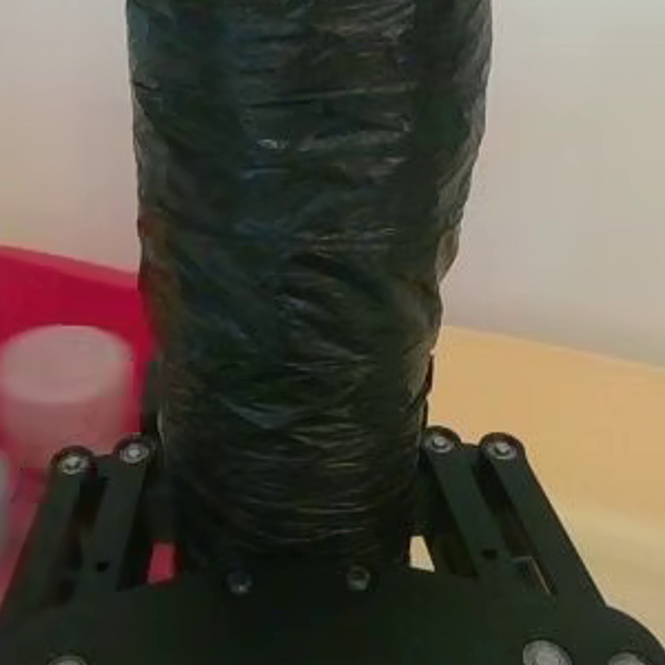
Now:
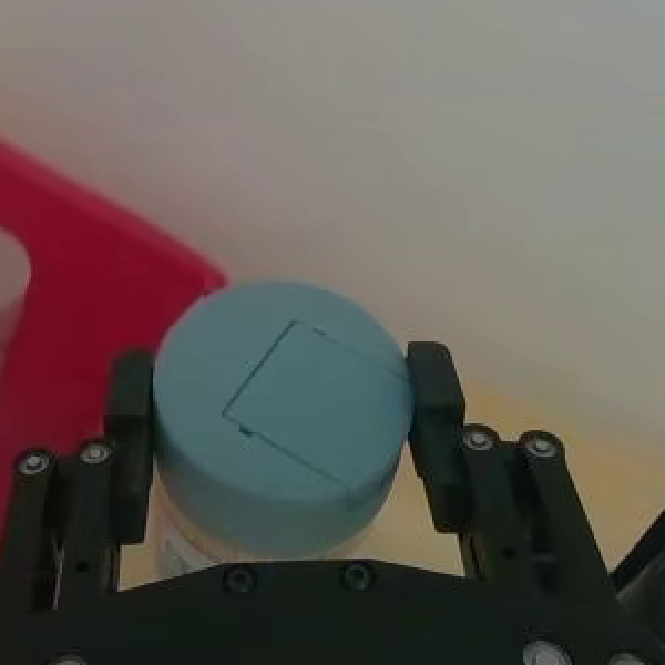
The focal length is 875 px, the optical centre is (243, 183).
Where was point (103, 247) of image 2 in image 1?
hidden
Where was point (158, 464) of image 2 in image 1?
on the gripper
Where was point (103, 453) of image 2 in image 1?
on the gripper
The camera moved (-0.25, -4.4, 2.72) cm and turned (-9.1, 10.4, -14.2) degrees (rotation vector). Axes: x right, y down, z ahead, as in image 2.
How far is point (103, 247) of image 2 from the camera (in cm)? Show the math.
In image 1: hidden, so can't triangulate
Estimated depth ≈ 42.9 cm
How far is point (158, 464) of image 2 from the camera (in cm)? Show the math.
In image 1: it moves with the camera, so can't triangulate
Estimated depth ≈ 15.6 cm
